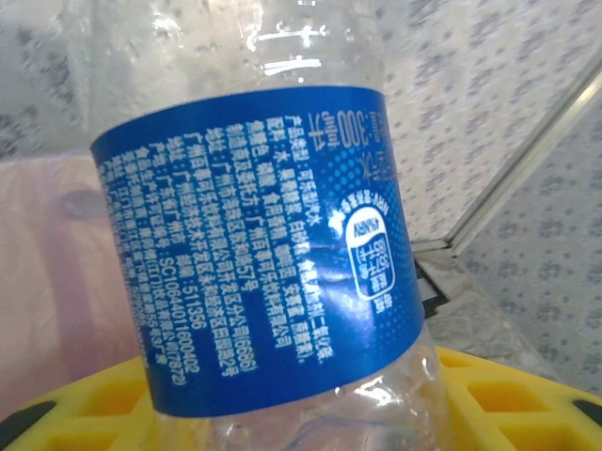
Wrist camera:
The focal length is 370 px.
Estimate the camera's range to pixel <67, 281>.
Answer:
Around 0.274 m
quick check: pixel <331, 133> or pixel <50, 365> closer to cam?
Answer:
Pixel <331, 133>
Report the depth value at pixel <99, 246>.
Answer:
Around 0.259 m
